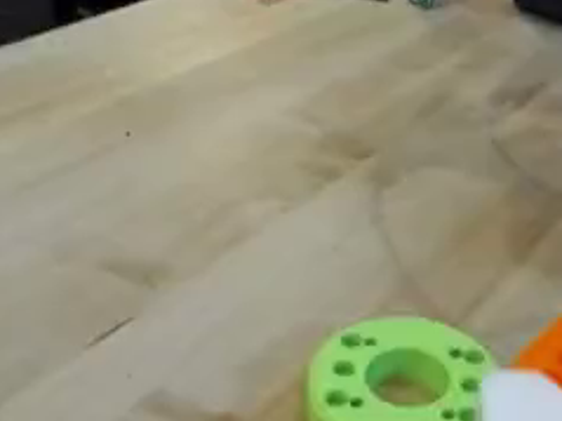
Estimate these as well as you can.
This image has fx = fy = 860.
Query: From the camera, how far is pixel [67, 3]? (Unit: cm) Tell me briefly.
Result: In camera coordinates, pixel [67, 3] has a depth of 280.5 centimetres.
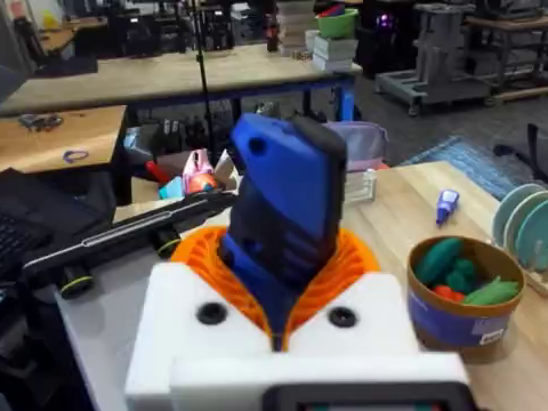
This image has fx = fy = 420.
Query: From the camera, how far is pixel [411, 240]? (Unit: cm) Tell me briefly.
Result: In camera coordinates, pixel [411, 240] has a depth of 73.5 centimetres.
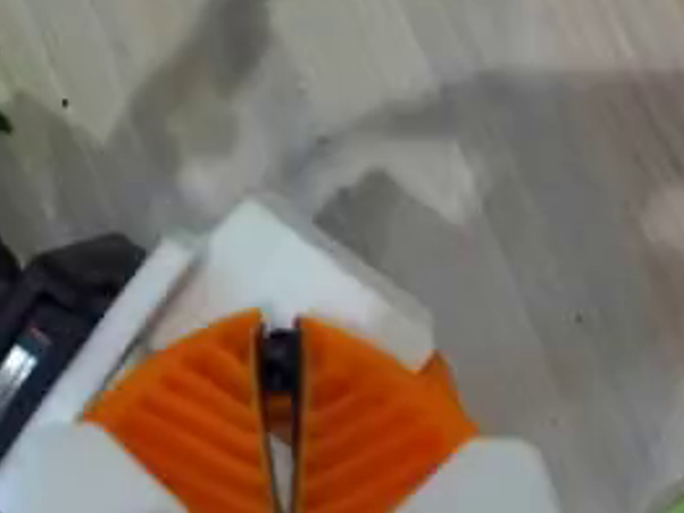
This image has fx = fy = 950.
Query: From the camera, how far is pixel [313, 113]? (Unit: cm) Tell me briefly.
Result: In camera coordinates, pixel [313, 113] has a depth of 37.1 centimetres.
